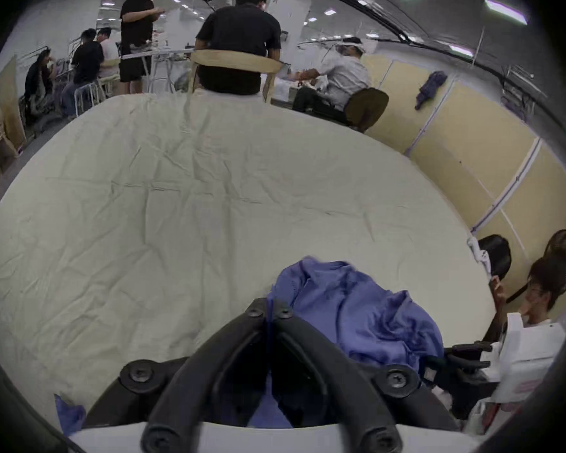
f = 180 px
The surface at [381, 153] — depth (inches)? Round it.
33 in
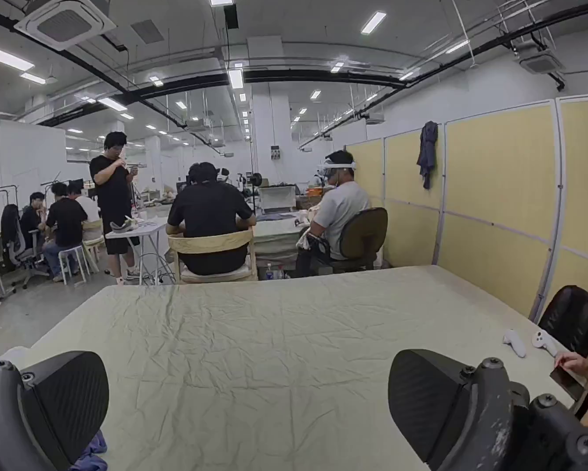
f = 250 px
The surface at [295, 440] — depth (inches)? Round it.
17 in
